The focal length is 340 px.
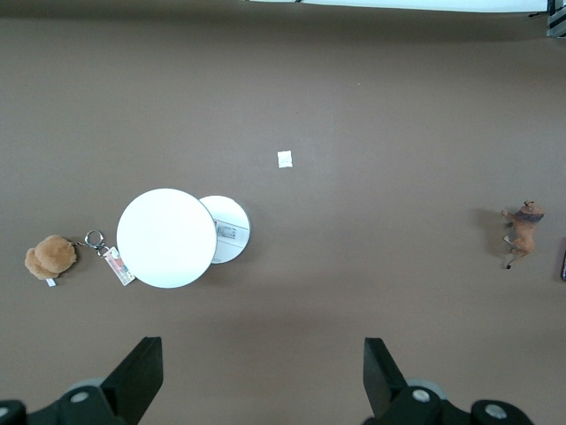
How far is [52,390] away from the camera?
0.619m

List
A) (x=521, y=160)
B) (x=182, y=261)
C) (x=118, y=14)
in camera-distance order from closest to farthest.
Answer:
(x=182, y=261) → (x=118, y=14) → (x=521, y=160)

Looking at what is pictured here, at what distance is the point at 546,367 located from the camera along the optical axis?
2.156 ft

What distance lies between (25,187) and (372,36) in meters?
0.683

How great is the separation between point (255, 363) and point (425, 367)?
324mm

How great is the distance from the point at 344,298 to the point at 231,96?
42.4cm

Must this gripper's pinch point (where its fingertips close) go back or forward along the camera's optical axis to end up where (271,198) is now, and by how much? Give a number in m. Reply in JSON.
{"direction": "forward", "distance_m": 0.461}

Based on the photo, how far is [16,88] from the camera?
1.969 ft

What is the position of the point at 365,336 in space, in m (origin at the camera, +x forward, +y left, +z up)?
(0.639, -0.149, -0.224)

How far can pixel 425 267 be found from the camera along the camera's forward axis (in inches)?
25.25

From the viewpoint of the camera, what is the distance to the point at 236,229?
595 millimetres

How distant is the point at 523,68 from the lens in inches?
25.10

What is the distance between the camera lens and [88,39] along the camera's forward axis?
603 mm

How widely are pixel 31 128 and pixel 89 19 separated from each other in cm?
21.9

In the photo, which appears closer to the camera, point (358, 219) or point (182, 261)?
point (182, 261)

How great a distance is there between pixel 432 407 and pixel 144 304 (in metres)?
0.612

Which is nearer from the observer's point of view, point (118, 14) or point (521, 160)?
point (118, 14)

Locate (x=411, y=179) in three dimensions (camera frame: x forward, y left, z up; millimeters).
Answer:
(635, -234, 69)

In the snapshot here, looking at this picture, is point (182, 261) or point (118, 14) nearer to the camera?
point (182, 261)

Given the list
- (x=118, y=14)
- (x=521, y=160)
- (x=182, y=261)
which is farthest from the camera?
(x=521, y=160)

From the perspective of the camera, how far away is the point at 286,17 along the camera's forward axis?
2.021ft

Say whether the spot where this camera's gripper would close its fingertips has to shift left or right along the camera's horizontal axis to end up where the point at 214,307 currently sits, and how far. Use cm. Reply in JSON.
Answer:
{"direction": "left", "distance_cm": 12.0}

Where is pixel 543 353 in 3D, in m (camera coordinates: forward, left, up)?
(0.656, -0.497, -0.265)

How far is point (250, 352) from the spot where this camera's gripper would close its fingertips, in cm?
50.8

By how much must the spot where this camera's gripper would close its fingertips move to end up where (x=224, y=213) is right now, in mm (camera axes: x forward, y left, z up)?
(423, 95, 67)

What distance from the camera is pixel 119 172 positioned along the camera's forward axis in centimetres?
61.2

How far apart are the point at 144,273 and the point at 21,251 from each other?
373 mm
